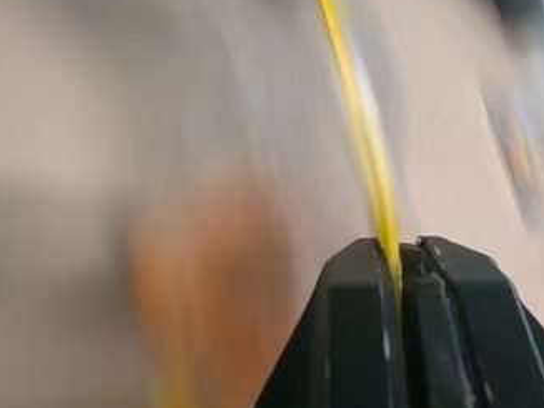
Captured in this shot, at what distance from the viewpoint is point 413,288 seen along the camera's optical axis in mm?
76

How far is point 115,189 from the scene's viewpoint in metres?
0.177

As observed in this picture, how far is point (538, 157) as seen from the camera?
1.563 feet

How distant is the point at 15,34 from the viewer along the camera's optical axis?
173mm

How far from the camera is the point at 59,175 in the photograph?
0.167m

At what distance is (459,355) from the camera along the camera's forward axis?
0.216 ft

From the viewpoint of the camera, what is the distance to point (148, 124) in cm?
19.4

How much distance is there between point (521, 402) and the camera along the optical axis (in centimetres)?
6.0

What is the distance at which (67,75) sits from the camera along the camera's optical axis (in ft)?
0.591

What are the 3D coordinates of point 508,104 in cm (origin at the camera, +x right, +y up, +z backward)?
(17.2, 7.3, -46.5)

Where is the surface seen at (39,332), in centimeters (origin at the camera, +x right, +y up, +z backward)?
(-5.0, -2.8, -14.8)

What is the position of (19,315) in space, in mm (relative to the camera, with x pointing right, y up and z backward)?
(-54, -24, -147)
